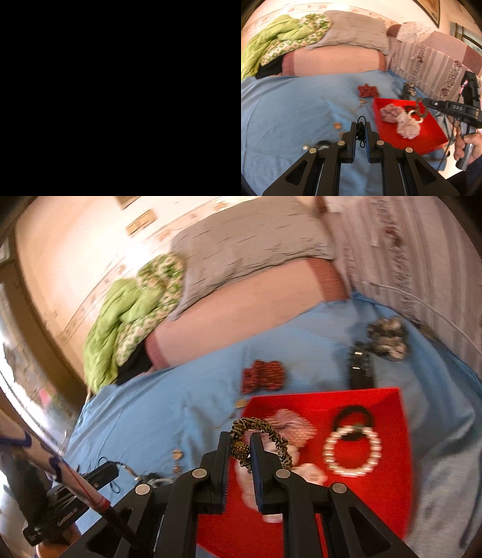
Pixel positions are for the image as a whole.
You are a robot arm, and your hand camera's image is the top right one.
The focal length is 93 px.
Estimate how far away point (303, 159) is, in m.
0.05
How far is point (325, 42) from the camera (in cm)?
46.2
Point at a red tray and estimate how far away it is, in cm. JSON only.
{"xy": [432, 135], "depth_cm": 24.0}
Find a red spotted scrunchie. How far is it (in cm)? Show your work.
Location: (368, 91)
Opposite edges: (358, 90), (378, 90)
Size in the image = 378 - 358 = 20 px
Physical size: about 8.9 cm
Distance from the camera = focal length * physical size / size in the image = 93 * 8.9 / 20 = 41.4 cm
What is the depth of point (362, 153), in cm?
19.7
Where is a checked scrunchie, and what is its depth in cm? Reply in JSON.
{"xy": [390, 113], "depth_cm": 29.8}
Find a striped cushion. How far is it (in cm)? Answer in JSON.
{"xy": [429, 66], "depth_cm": 44.6}
